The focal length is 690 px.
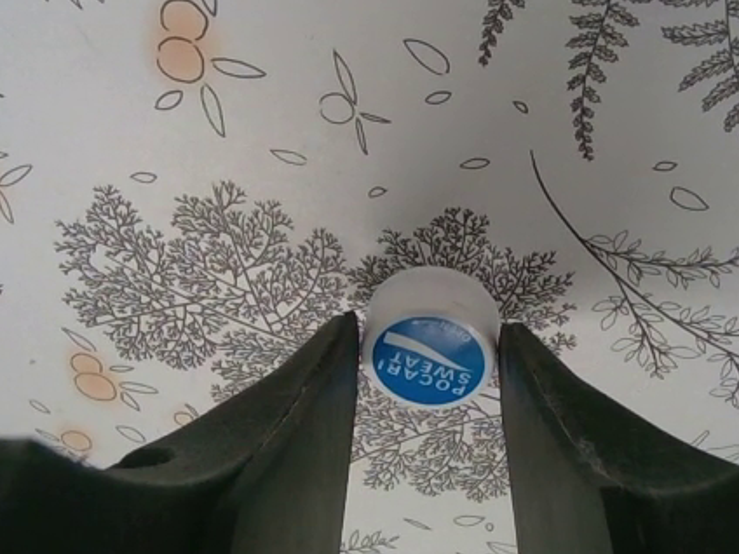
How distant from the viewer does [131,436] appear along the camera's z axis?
19.9 centimetres

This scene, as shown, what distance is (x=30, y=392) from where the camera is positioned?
195mm

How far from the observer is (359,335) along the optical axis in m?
0.148

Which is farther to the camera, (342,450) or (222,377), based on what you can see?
(222,377)

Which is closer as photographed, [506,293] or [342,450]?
[342,450]

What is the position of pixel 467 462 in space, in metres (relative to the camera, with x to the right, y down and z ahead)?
(0.027, 0.049, 0.183)

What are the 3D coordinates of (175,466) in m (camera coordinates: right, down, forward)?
(-0.019, 0.019, 0.072)

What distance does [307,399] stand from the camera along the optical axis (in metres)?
0.098

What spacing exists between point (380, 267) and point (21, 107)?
0.082 meters

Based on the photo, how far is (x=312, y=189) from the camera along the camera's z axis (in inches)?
5.74

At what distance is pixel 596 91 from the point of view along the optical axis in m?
0.124

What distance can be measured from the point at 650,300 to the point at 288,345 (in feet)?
0.282

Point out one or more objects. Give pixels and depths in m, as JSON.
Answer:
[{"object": "white bottle cap", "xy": [429, 361], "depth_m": 0.143}]

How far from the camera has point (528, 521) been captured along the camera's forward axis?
0.100m

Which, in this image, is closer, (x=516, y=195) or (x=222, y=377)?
(x=516, y=195)

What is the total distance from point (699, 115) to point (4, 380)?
18.4cm

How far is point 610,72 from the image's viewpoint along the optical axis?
0.398ft

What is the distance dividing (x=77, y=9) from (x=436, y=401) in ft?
0.346
